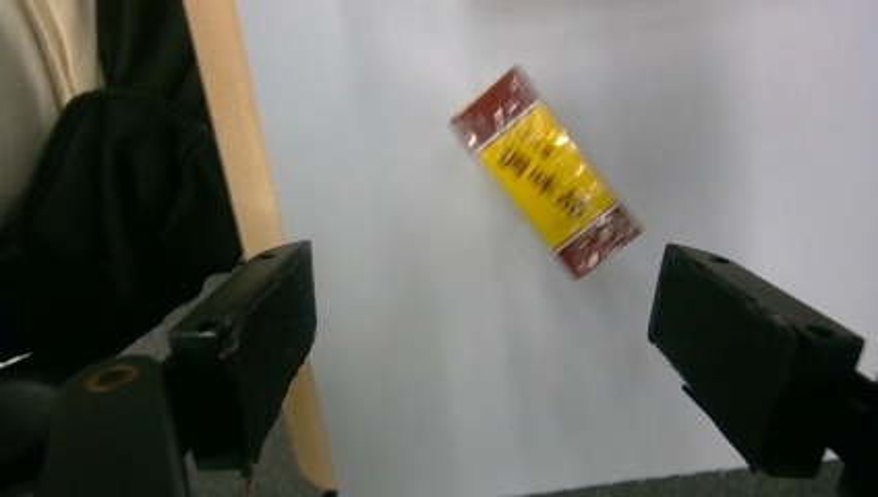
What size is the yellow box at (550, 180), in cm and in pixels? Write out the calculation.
True size ≈ 5.7 cm
Edge pixels: (483, 96), (610, 254)
Size in the image = √((610 − 483)² + (254 − 96)²) = 203 px
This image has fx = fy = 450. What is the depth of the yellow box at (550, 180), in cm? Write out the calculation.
Depth = focal length × true size / size in the image = 450 × 5.7 / 203 = 12.6 cm
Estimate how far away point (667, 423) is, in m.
0.271
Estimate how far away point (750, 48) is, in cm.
22.9
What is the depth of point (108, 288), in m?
0.295
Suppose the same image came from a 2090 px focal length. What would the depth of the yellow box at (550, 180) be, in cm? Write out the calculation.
Depth = focal length × true size / size in the image = 2090 × 5.7 / 203 = 58.7 cm
